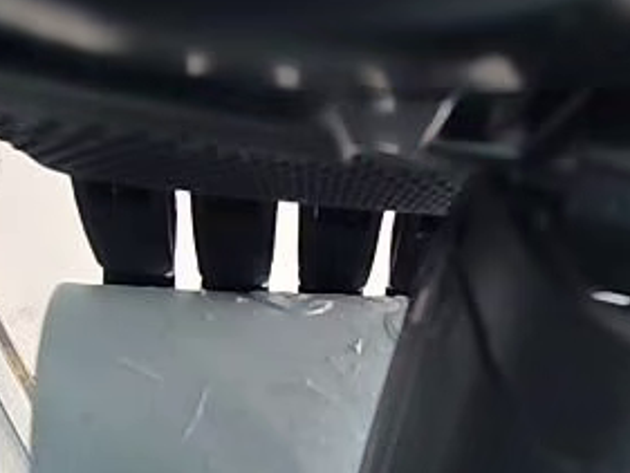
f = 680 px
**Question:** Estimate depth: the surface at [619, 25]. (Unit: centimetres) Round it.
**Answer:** approximately 5 cm

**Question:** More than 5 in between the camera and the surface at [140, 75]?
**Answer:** nope

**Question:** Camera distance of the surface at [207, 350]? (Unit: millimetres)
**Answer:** approximately 100 mm

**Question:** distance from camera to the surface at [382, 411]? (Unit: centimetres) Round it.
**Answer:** approximately 7 cm

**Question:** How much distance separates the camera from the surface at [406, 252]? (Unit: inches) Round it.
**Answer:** approximately 4 in

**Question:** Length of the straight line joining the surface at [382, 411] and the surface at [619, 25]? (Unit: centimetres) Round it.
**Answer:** approximately 4 cm

